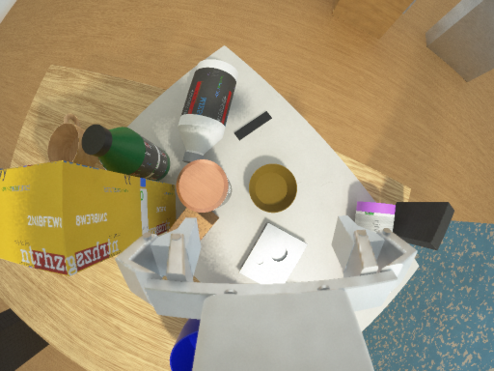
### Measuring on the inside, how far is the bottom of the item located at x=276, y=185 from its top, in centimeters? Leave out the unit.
2.1

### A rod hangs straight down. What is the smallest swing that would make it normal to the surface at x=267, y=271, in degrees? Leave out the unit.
0

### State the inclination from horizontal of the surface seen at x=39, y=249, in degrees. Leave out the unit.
0

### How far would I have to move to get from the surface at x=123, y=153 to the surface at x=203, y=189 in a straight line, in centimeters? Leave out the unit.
9.4

